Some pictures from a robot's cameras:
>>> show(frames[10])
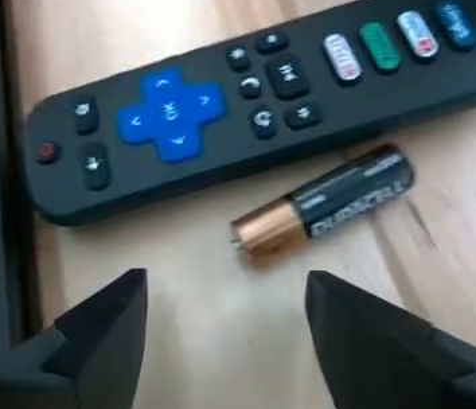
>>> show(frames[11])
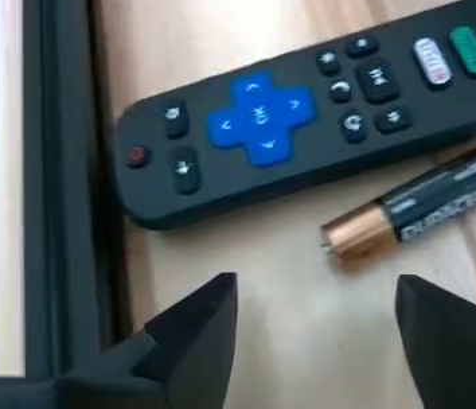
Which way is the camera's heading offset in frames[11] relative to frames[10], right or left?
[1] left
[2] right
1
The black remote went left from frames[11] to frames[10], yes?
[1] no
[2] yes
2
